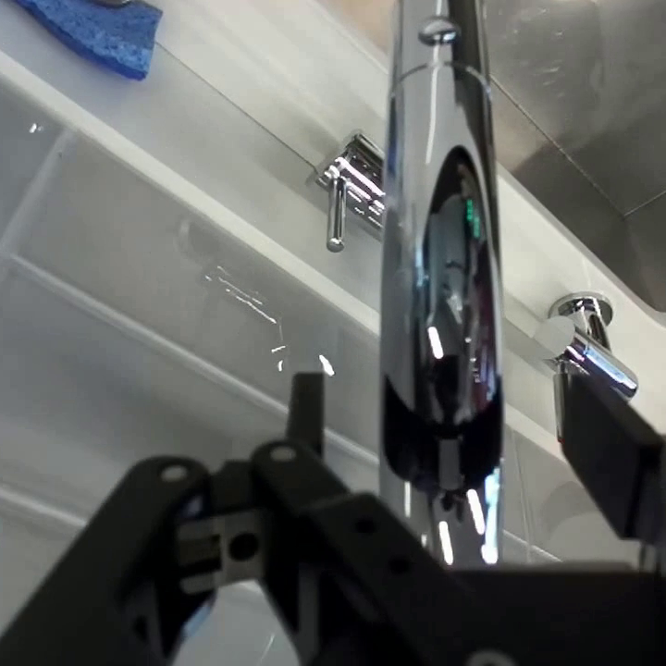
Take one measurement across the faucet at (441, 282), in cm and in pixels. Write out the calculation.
Physical size ≈ 2.7 cm
Endpoints: (382, 282), (501, 283)
Size in pixels = √((501 − 382)² + (283 − 282)²) = 119 px
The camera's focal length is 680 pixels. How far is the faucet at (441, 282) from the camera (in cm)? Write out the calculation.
Depth = focal length × physical size ÷ size in pixels = 680 × 2.7 ÷ 119 = 15.4 cm
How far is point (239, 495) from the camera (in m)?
0.118
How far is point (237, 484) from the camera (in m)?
0.121
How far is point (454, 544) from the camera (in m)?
0.148
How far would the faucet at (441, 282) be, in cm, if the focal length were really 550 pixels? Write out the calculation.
Depth = focal length × physical size ÷ size in pixels = 550 × 2.7 ÷ 119 = 12.5 cm
